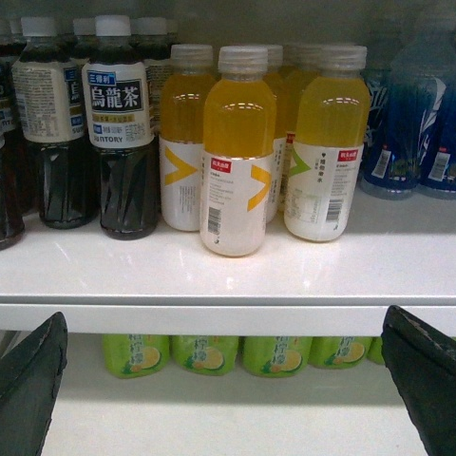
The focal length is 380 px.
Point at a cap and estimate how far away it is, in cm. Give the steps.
Position in the image: (109, 26)
Opposite edges: (95, 25), (129, 25)
Apparent size = 129 − 95 = 34 px
Physical size ≈ 3.0 cm
Depth = focal length × physical size ÷ apparent size = 380 × 3.0 ÷ 34 = 33.5 cm
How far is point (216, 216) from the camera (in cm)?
35.4
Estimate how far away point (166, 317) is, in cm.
32.9
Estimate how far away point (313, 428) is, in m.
0.497
